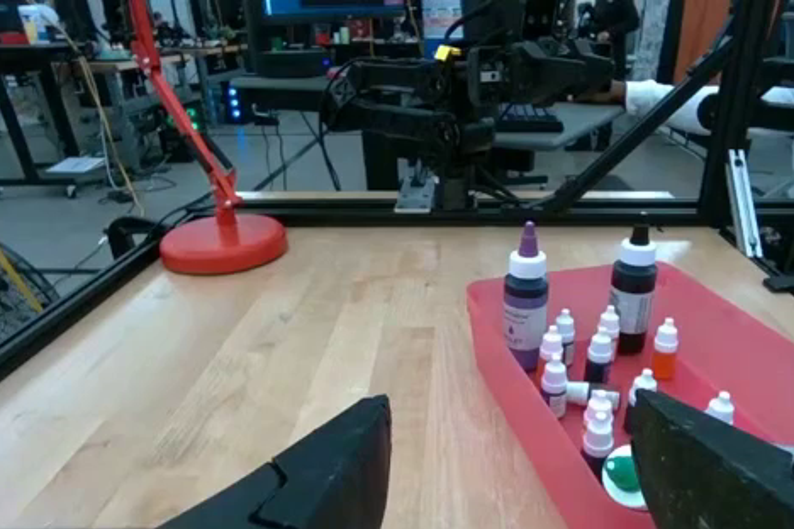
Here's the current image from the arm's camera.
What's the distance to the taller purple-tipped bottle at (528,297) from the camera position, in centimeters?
42.0 centimeters
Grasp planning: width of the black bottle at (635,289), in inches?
1.3 inches
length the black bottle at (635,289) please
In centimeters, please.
10.8 centimeters
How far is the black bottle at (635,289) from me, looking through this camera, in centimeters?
44.6 centimeters
